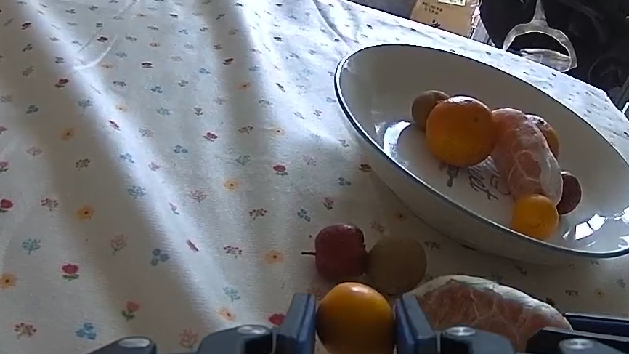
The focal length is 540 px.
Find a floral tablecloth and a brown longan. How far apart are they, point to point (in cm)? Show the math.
Floral tablecloth: at (38, 145), depth: about 22.7 cm
Brown longan: at (397, 265), depth: about 22.2 cm
Offset in the image plane: about 17.8 cm
Depth offset = 22.7 - 22.2 = 0.5 cm
Total distance = sqrt(offset in the image plane^2 + depth offset^2) = sqrt(17.8^2 + 0.5^2) = 17.8 cm
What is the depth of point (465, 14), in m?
2.447
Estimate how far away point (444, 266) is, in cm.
25.9
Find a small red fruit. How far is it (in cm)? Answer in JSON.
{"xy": [341, 248], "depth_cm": 22.0}
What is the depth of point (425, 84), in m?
0.374
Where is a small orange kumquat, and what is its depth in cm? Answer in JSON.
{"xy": [357, 325], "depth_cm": 13.5}
